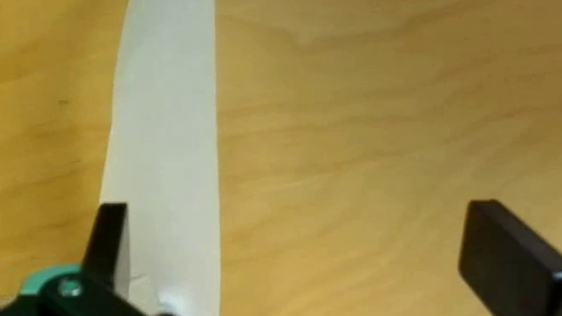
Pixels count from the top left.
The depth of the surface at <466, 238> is seventeen centimetres.
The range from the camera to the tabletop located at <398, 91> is twenty-eight centimetres.
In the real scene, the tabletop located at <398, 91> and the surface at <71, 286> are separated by twenty centimetres, point to point.
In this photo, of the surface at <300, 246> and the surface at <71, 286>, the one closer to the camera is the surface at <71, 286>.
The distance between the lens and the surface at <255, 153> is twenty-nine centimetres.
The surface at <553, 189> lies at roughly twenty-eight centimetres from the camera.
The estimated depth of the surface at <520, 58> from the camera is twenty-eight centimetres.
